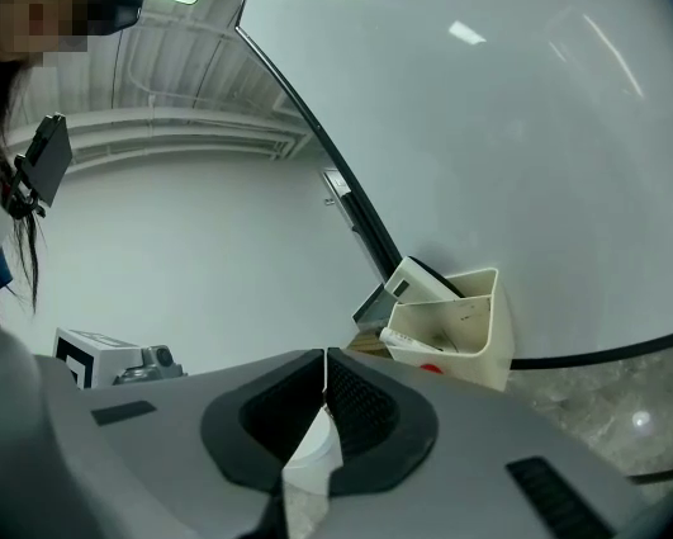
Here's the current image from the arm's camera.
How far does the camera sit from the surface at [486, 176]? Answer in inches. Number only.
5.7
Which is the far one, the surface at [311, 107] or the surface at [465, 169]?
surface at [311, 107]
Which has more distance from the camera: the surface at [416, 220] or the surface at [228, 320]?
surface at [228, 320]
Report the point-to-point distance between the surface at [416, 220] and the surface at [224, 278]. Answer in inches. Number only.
58.8
